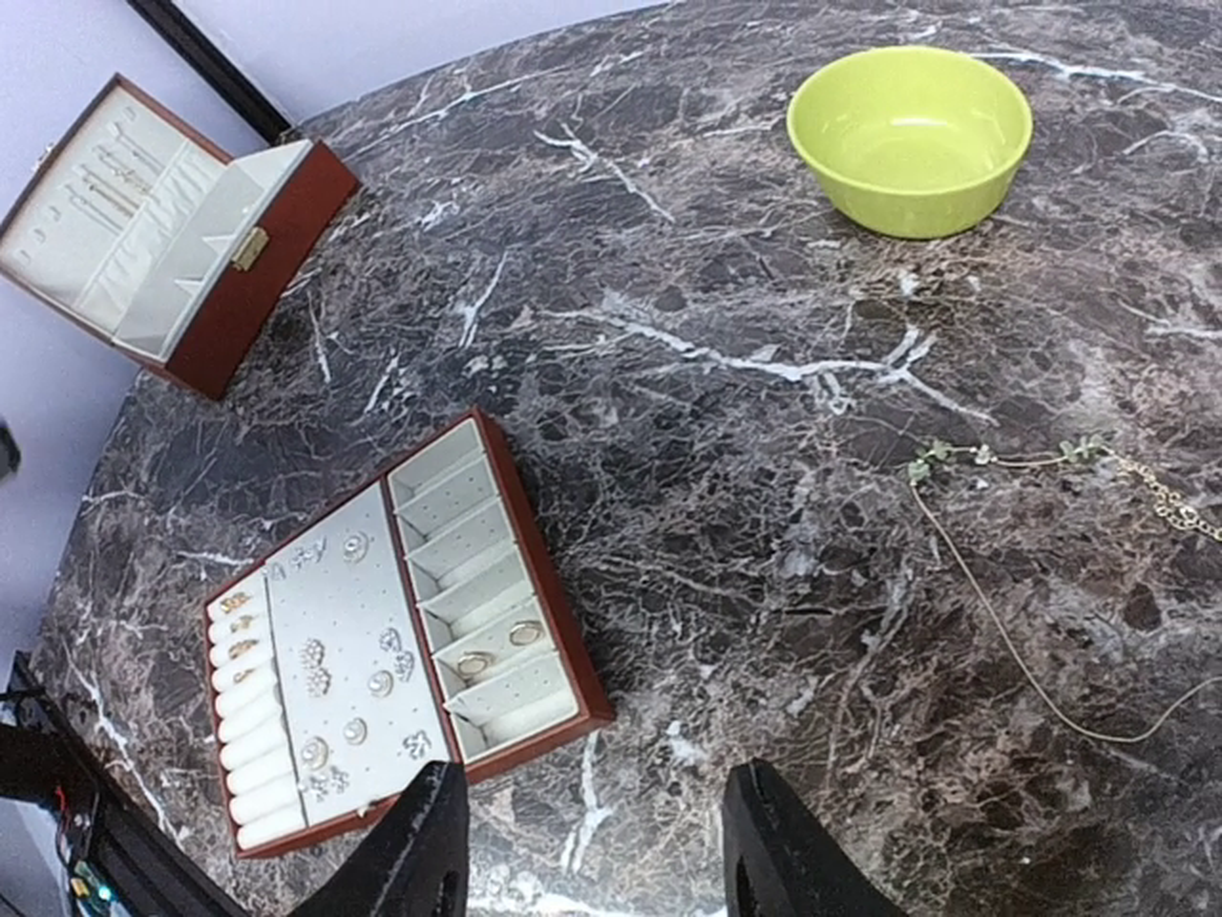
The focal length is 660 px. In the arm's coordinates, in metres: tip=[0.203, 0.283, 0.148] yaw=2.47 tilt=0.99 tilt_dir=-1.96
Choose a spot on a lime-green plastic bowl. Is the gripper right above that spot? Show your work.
Lime-green plastic bowl: pixel (913, 134)
Where the gripper would land: (752, 781)
Offset right in the picture ≈ 0.125 m
Offset up in the picture ≈ 0.278 m
Picture right, in the arm's axes = (cos(yaw), sin(yaw)) = (cos(2.47), sin(2.47)) = (-0.783, 0.622)
Picture up, in the arm's axes = (-sin(yaw), cos(yaw)) = (-0.622, -0.783)
Move = offset right × picture right + offset up × picture up = 0.125 × (-0.783, 0.622) + 0.278 × (-0.622, -0.783) = (-0.271, -0.140) m
Target = tip + move = (0.203, 0.283) + (-0.271, -0.140) = (-0.068, 0.143) m
Distance to move = √((-0.271)² + (-0.140)²) = 0.305 m
Lined up (within 0.02 m)? 0.305 ≥ 0.02, so no
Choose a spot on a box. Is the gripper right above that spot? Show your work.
Box: pixel (405, 639)
Where the gripper would land: (752, 781)
Offset right in the picture ≈ -0.138 m
Offset up in the picture ≈ 0.060 m
Picture right, in the arm's axes = (cos(yaw), sin(yaw)) = (cos(2.47), sin(2.47)) = (-0.783, 0.622)
Picture up, in the arm's axes = (-sin(yaw), cos(yaw)) = (-0.622, -0.783)
Move = offset right × picture right + offset up × picture up = -0.138 × (-0.783, 0.622) + 0.060 × (-0.622, -0.783) = (0.071, -0.133) m
Target = tip + move = (0.203, 0.283) + (0.071, -0.133) = (0.274, 0.150) m
Distance to move = √(0.071² + (-0.133)²) = 0.151 m
Lined up (within 0.02 m)? 0.151 ≥ 0.02, so no
